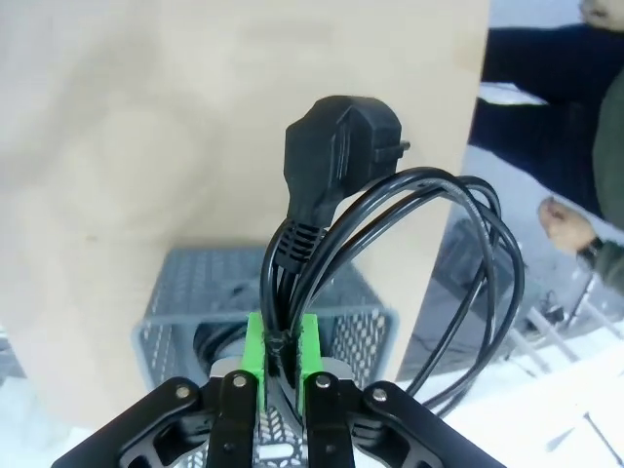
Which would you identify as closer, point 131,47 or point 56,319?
point 131,47

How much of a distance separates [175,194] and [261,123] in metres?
0.115

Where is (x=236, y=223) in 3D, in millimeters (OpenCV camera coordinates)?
(-70, -22, 363)

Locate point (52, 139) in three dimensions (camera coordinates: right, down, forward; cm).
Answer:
(-28.2, -11.7, 31.5)

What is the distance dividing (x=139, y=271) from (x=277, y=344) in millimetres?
315

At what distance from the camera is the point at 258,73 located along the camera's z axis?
0.979ft

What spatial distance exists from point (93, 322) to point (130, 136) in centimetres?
26.5

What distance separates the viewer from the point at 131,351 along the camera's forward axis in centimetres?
44.5

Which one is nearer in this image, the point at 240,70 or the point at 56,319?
the point at 240,70

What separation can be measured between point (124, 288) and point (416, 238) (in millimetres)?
350

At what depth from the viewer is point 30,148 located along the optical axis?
12.47 inches

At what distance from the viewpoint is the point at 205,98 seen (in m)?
0.307

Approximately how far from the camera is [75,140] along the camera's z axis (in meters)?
0.317

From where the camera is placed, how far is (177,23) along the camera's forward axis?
27.3 centimetres

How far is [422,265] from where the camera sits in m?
0.390

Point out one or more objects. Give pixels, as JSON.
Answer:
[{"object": "coiled black cable", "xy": [489, 292]}]

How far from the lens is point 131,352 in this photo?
445mm
